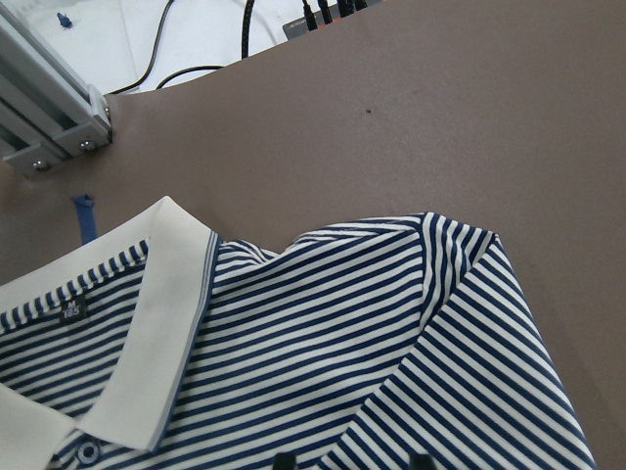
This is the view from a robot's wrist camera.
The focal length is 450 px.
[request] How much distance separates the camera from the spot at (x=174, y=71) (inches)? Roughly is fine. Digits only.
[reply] 18
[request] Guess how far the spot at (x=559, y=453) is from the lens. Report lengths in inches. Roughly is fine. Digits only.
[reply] 7
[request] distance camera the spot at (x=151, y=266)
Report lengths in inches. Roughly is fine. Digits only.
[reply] 10
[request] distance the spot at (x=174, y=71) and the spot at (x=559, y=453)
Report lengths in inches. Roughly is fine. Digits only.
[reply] 17
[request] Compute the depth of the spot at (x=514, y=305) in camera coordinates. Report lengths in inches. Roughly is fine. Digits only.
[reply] 8
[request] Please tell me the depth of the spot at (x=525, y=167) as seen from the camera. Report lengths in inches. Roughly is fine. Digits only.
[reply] 10
